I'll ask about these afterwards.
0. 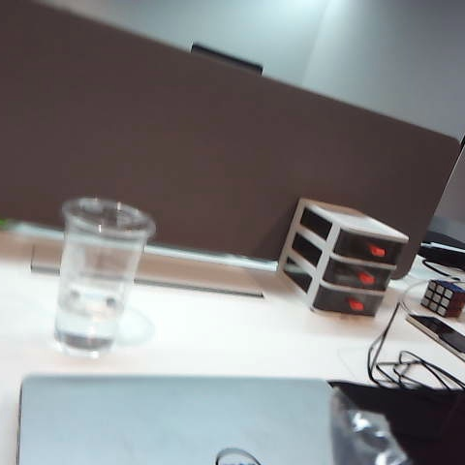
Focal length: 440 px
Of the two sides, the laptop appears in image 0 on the left.
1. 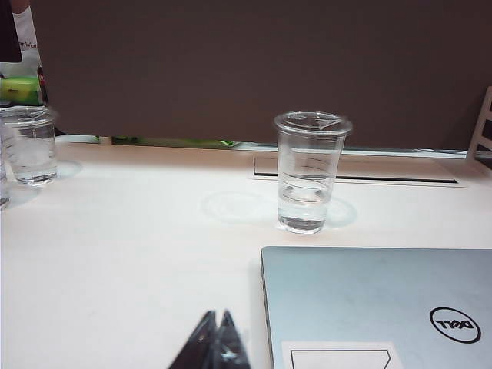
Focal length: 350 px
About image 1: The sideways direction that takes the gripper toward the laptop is right.
